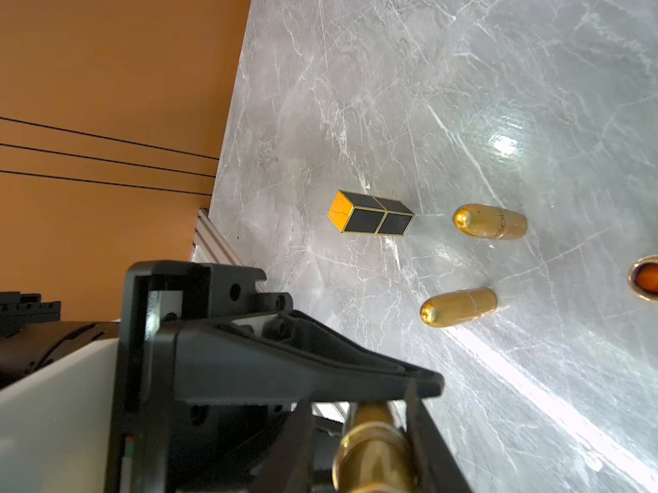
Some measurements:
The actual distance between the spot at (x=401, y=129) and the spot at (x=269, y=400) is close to 10.1 inches.
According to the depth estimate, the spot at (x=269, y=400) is 4.1 inches from the camera.
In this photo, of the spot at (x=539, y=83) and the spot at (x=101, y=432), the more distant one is the spot at (x=539, y=83).
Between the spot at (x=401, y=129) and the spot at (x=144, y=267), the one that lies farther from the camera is the spot at (x=401, y=129).
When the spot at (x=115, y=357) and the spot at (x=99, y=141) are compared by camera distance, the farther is the spot at (x=99, y=141).
